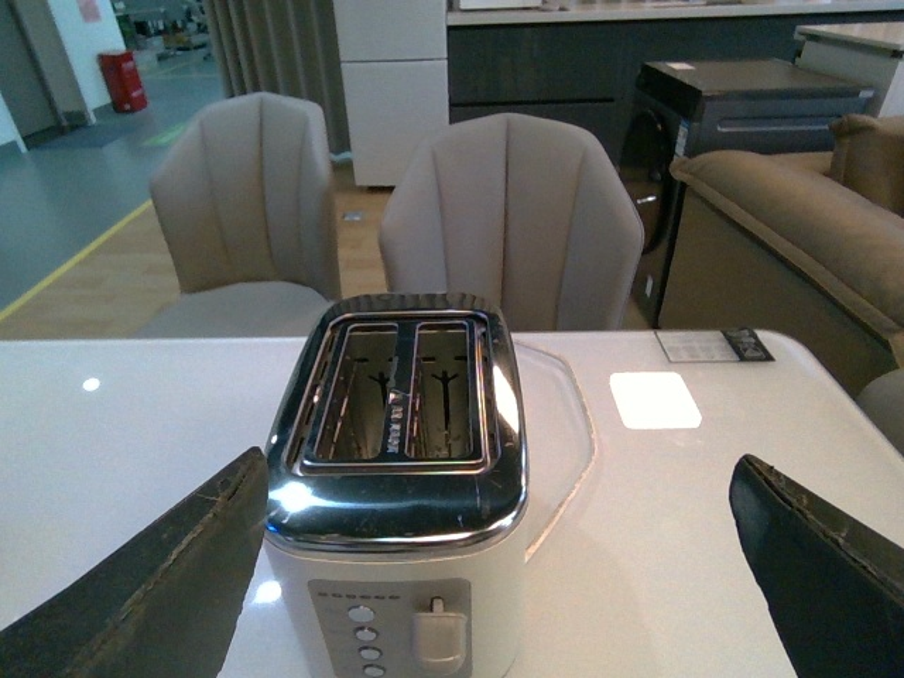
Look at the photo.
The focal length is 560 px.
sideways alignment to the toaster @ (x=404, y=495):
0.03 metres to the left.
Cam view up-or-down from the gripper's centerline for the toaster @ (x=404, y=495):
Down.
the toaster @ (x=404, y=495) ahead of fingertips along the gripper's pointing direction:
0.14 metres.
